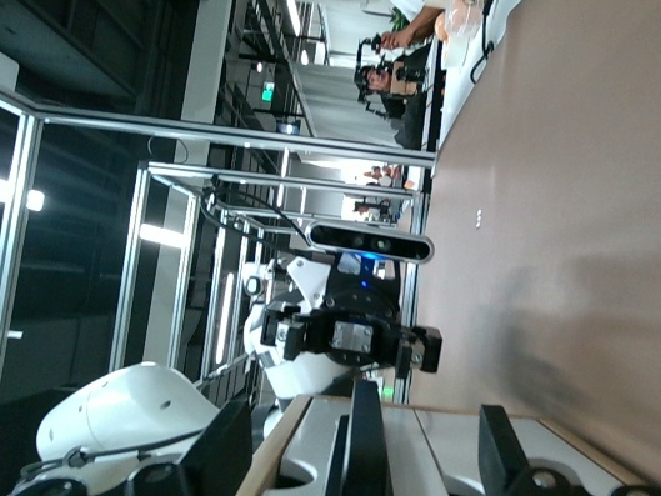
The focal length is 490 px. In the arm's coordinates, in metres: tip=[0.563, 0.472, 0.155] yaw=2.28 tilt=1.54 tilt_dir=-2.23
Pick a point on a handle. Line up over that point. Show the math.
Handle: pixel (367, 456)
Spot straight below the gripper: (367, 421)
Gap right in the picture ≈ 0.001 m
Gap up in the picture ≈ -0.018 m
Picture right, in the arm's axes = (cos(yaw), sin(yaw)) = (cos(2.28), sin(2.28)) = (-0.651, 0.759)
Picture up, in the arm's axes = (-sin(yaw), cos(yaw)) = (-0.759, -0.651)
Move = gap right * picture right + gap up * picture up = 0.001 * (-0.651, 0.759) + (-0.018) * (-0.759, -0.651) = (0.013, 0.012) m
Target = tip + move = (0.563, 0.472) + (0.013, 0.012) = (0.576, 0.484) m
Length of the move = sqrt(0.013^2 + 0.012^2) = 0.018 m
Lined up to begin with (within 0.02 m)? 0.018 < 0.02, so yes
